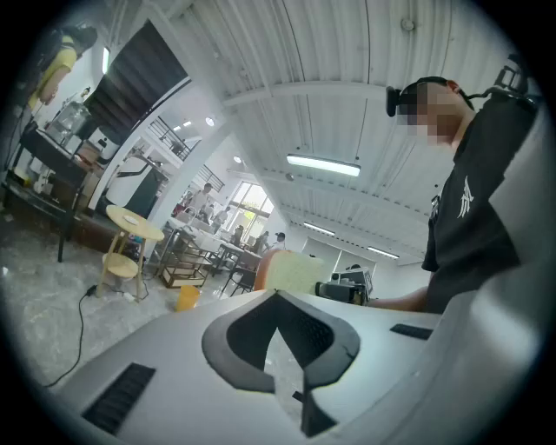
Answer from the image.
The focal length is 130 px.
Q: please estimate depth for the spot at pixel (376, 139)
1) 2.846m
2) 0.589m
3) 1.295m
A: 3) 1.295m
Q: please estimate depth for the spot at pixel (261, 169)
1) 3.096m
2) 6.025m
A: 1) 3.096m
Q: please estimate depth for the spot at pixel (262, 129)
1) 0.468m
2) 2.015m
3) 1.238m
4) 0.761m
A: 2) 2.015m
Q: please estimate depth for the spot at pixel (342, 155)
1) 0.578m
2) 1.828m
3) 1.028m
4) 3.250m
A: 2) 1.828m
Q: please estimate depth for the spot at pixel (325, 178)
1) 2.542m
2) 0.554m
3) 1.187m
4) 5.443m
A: 1) 2.542m
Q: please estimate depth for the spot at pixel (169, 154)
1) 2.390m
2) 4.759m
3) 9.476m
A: 2) 4.759m
